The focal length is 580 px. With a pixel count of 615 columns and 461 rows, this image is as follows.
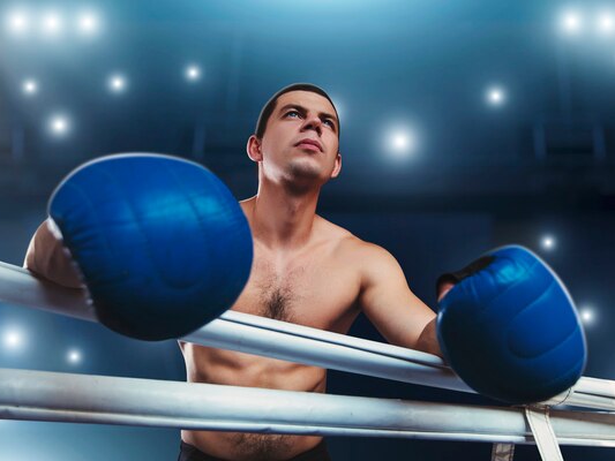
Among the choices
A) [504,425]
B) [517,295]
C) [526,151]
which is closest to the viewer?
[517,295]

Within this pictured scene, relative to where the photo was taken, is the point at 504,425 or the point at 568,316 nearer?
the point at 568,316

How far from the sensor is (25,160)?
9.02 ft

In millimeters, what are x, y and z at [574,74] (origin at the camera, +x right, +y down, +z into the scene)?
(1288, -755, 2757)

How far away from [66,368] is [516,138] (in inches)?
91.1

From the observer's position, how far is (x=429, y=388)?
2.70 metres

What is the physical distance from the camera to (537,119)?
2.74 m

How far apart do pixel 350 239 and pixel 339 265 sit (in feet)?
0.36

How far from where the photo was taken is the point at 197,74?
2825mm

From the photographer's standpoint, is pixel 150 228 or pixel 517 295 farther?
pixel 517 295

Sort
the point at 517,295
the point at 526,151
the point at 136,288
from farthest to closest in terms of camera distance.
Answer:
the point at 526,151
the point at 517,295
the point at 136,288

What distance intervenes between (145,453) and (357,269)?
70.3 inches

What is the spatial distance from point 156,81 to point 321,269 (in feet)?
6.27

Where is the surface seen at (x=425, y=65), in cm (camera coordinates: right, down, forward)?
(58, -82, 284)

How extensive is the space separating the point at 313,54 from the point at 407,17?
0.49 meters

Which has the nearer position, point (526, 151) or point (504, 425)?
point (504, 425)

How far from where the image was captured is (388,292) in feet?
3.95

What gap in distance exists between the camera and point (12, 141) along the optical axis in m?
2.75

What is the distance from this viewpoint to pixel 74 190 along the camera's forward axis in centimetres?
57

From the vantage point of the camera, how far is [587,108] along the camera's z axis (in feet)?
8.98

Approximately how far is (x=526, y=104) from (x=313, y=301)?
79.0 inches

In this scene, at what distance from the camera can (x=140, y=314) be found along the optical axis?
21.3 inches

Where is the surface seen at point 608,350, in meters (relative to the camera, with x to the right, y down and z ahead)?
(1.39, 0.56, 2.64)
